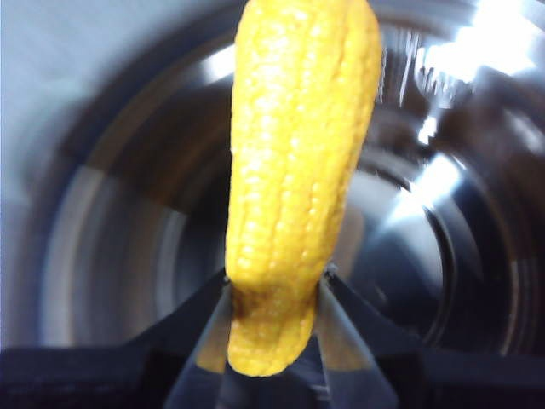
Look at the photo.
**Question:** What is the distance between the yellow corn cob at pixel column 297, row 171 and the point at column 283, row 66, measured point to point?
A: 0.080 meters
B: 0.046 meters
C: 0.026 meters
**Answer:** C: 0.026 meters

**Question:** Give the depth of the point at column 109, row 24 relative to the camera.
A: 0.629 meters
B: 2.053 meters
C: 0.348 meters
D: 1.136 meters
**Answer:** C: 0.348 meters

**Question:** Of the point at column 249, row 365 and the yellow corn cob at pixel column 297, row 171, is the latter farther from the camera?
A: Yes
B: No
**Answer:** B: No

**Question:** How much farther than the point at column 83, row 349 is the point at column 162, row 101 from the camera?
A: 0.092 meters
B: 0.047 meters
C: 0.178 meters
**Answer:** A: 0.092 meters

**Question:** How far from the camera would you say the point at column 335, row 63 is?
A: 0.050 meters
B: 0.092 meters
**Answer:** B: 0.092 meters

